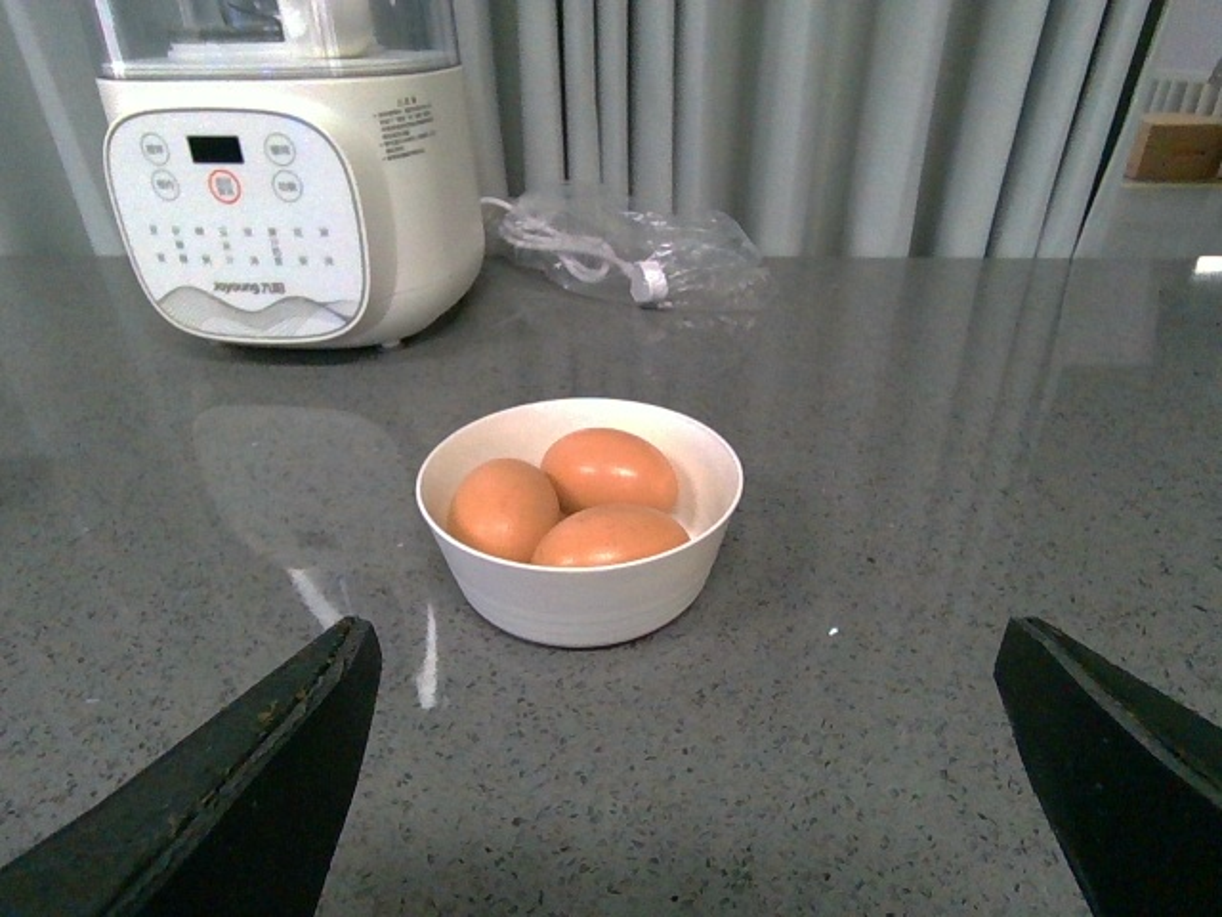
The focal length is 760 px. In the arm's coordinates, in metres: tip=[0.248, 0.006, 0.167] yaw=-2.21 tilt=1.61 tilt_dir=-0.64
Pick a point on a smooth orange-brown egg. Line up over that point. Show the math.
Smooth orange-brown egg: at (596, 467)
Where the gripper would land: below the image
Error right in the image: about -0.017 m
Error up in the image: about 0.185 m
Image right, in the arm's axes = (cos(yaw), sin(yaw)) = (cos(-2.21), sin(-2.21)) = (-0.597, -0.803)
Image up, in the arm's axes = (-sin(yaw), cos(yaw)) = (0.803, -0.597)
Move = error right * image right + error up * image up = -0.017 * (-0.597, -0.803) + 0.185 * (0.803, -0.597) = (0.159, -0.097) m
New position = tip + move = (0.248, 0.006) + (0.159, -0.097) = (0.407, -0.091) m
Length of the move = sqrt(0.159^2 + (-0.097)^2) = 0.186 m
Already lined up (within 0.02 m)? 0.186 >= 0.02, so no
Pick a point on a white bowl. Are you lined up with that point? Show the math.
White bowl: at (558, 606)
Where the gripper would land: below the image
Error right in the image: about -0.029 m
Error up in the image: about 0.116 m
Image right, in the arm's axes = (cos(yaw), sin(yaw)) = (cos(-2.21), sin(-2.21)) = (-0.597, -0.803)
Image up, in the arm's axes = (-sin(yaw), cos(yaw)) = (0.803, -0.597)
Move = error right * image right + error up * image up = -0.029 * (-0.597, -0.803) + 0.116 * (0.803, -0.597) = (0.110, -0.046) m
New position = tip + move = (0.248, 0.006) + (0.110, -0.046) = (0.358, -0.040) m
Length of the move = sqrt(0.110^2 + (-0.046)^2) = 0.119 m
Lined up (within 0.02 m)? 0.119 >= 0.02, so no
